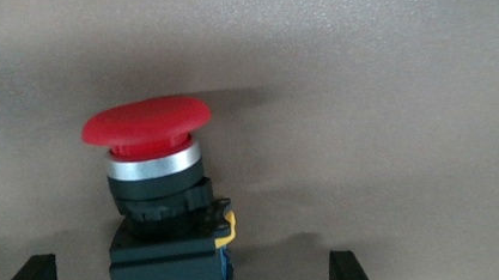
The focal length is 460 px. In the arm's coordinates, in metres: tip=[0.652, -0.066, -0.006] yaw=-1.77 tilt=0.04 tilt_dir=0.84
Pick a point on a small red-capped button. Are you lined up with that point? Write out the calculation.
Small red-capped button: at (147, 129)
Where the gripper would land: (193, 261)
Error right in the picture ~ -0.010 m
Error up in the picture ~ 0.051 m
Picture right, in the arm's axes = (cos(yaw), sin(yaw)) = (cos(-1.77), sin(-1.77)) = (-0.198, -0.980)
Picture up, in the arm's axes = (-sin(yaw), cos(yaw)) = (0.980, -0.198)
Move = error right * picture right + error up * picture up = -0.010 * (-0.198, -0.980) + 0.051 * (0.980, -0.198) = (0.052, 0.000) m
Goal = tip + move = (0.652, -0.066) + (0.052, 0.000) = (0.704, -0.066) m
Distance to move = sqrt(0.052**2 + 0.000**2) = 0.052 m
Lined up (within 0.02 m)? 0.052 >= 0.02, so no
